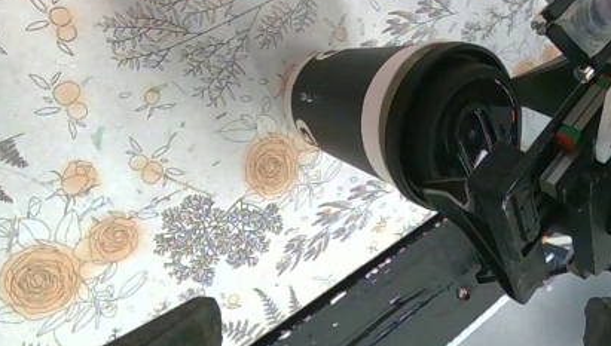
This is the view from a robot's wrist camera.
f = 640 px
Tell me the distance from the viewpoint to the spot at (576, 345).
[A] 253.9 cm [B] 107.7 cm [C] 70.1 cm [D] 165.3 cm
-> C
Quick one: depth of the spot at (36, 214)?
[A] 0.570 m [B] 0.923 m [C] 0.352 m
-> C
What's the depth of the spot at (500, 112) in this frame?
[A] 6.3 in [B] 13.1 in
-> B
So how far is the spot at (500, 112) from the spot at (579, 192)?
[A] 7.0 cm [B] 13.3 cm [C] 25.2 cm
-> B
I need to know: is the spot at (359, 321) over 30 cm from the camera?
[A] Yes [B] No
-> A
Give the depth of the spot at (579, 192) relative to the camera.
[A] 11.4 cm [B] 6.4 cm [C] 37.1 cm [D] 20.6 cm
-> D
